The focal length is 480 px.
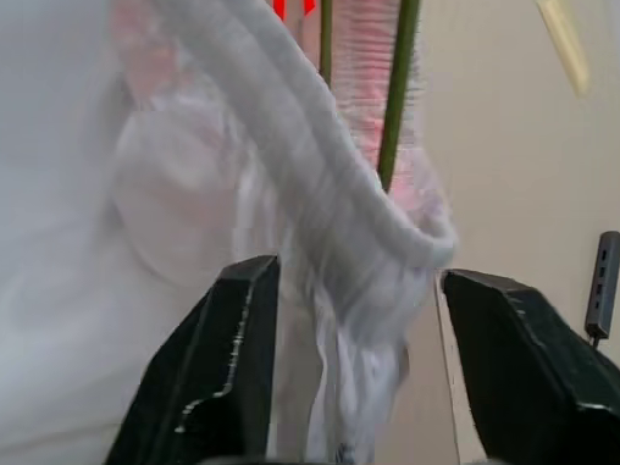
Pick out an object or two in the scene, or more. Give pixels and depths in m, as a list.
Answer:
- gathered waistband [310,161]: 0.095 m

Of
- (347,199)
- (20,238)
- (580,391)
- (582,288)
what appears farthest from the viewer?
(582,288)

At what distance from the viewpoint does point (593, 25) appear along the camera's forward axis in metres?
0.56

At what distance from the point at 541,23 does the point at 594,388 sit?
50.7cm

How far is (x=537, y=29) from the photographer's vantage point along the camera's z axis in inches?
18.19

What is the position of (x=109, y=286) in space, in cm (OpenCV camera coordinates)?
(-7.7, 2.1, 18.7)

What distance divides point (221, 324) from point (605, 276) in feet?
1.56

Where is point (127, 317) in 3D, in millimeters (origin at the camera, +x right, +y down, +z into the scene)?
(-71, 33, 188)

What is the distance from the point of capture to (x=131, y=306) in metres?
0.19

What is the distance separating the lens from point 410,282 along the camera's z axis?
92 mm

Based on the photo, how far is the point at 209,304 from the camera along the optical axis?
0.07 metres

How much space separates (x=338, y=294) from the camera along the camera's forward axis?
0.309ft

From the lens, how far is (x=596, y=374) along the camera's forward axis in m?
0.06

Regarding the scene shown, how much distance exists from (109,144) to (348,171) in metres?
0.14

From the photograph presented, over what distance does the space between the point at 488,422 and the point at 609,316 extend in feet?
1.42

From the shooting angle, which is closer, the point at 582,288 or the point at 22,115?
the point at 22,115

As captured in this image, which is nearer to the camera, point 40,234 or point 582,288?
point 40,234

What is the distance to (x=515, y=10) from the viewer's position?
0.44 m
